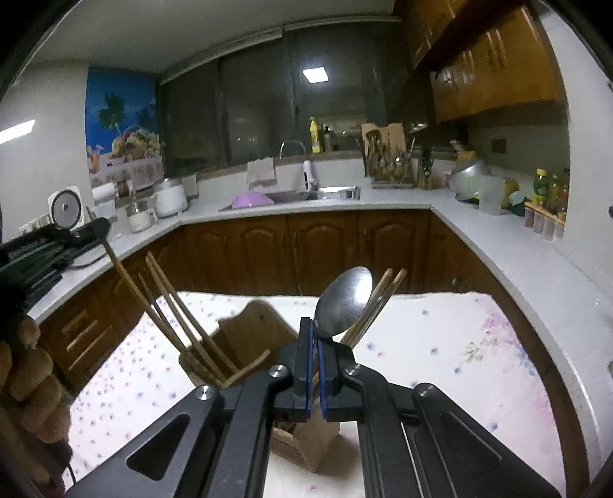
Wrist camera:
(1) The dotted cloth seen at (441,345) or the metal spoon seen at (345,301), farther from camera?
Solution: dotted cloth
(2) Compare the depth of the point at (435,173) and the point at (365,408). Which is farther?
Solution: point at (435,173)
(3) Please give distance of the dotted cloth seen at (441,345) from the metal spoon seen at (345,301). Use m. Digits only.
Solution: 0.32
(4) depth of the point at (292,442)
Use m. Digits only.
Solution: 0.14
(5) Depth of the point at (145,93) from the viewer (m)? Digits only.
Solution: 1.35
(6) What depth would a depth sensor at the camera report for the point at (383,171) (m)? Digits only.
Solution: 1.31
